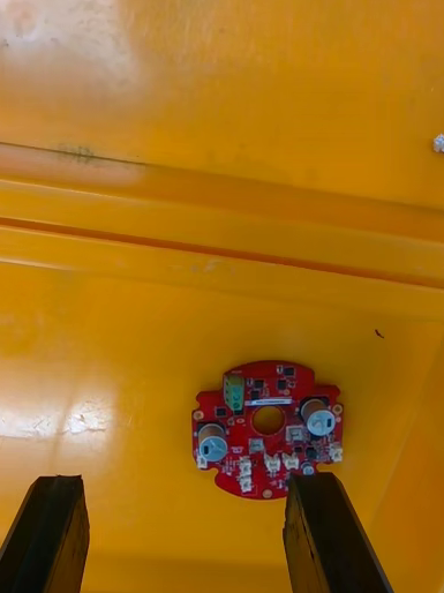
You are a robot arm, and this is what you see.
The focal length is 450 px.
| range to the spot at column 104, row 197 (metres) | 0.17 |
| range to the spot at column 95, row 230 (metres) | 0.17 |
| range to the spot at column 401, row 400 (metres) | 0.29 |
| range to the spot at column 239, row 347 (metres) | 0.27 |
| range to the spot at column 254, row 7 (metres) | 0.20 |
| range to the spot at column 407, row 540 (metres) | 0.30 |
